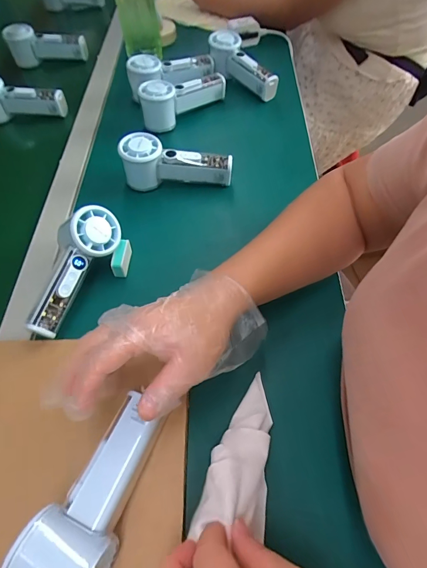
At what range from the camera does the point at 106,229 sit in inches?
15.55

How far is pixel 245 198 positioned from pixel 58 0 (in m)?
0.697

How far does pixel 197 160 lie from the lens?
0.477m

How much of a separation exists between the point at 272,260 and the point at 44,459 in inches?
11.72

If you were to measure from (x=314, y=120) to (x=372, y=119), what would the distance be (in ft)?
0.474

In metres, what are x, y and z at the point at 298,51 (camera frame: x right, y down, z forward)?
(0.214, -0.589, 0.883)

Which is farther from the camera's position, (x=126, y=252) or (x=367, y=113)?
(x=367, y=113)

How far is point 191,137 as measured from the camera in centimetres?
58.5

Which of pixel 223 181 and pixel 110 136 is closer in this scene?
pixel 223 181

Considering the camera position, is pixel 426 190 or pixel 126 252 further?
pixel 126 252

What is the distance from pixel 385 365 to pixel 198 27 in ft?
2.885

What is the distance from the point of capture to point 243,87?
637 mm

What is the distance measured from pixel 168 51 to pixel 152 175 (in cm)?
41.8

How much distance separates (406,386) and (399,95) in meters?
0.871

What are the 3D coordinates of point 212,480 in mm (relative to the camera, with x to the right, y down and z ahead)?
(-1, 155, 276)

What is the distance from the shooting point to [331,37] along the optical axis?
819mm

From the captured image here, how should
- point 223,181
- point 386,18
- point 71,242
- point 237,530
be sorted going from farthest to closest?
point 386,18 → point 223,181 → point 71,242 → point 237,530

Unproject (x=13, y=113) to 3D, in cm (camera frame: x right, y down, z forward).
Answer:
(-34.6, -29.6, 60.6)

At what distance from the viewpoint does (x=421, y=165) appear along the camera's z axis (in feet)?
0.902

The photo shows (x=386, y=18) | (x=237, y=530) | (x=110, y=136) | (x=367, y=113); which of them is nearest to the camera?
(x=237, y=530)

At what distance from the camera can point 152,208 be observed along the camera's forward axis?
1.757 feet

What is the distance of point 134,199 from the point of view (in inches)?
20.19

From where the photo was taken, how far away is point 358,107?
84.4 cm
